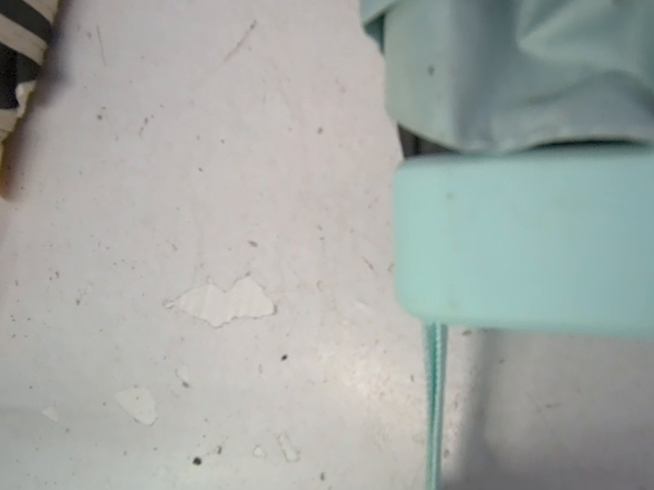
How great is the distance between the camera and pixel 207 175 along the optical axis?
0.132m

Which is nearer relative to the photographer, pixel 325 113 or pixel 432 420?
pixel 432 420

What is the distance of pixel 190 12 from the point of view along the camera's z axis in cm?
13.6

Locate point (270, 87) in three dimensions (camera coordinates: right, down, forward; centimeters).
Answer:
(-1.2, -3.6, 11.9)

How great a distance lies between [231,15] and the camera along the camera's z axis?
12.7 centimetres

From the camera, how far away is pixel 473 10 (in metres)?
0.057

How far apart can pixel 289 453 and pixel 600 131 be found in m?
0.101

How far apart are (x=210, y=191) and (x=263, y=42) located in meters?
0.039

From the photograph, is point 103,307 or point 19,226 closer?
point 103,307

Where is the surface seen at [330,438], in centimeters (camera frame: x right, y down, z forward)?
(0.2, 4.5, 10.8)

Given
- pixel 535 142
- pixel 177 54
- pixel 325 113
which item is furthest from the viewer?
pixel 177 54

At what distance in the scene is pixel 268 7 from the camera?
12.0 cm

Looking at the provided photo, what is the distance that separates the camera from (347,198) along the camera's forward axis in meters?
0.106

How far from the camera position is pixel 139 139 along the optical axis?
14.8cm

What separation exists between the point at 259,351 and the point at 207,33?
8.0cm

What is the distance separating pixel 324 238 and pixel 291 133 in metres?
0.026

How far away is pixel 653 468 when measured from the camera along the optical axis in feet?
0.219

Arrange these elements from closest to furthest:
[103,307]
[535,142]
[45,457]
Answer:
[535,142], [103,307], [45,457]

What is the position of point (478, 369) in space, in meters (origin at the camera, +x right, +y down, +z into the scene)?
(0.032, 0.024, 0.086)

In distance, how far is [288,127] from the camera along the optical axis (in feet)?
0.380

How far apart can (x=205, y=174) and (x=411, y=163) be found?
81 millimetres

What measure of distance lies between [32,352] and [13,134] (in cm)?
7.1

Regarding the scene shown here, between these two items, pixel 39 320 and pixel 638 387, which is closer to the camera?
pixel 638 387
